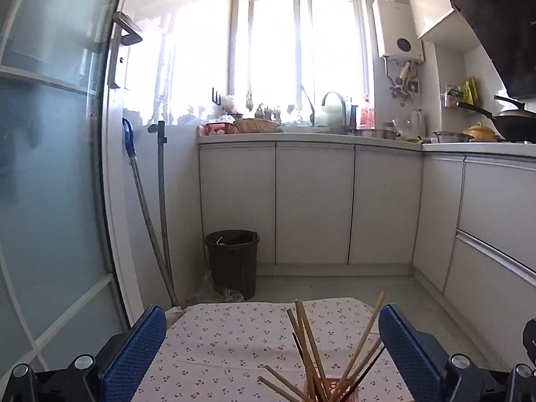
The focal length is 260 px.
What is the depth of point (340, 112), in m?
1.554
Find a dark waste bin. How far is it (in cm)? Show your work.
Pixel: (232, 249)
Endpoints: (209, 262), (256, 265)
Apparent size = √((256 - 209)² + (265 - 262)²) = 47 px
Actual size ≈ 21.3 cm
Distance from the camera = focal length · actual size / apparent size = 260 · 21.3 / 47 = 117.8 cm
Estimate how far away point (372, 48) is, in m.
1.500
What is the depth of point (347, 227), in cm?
135.5
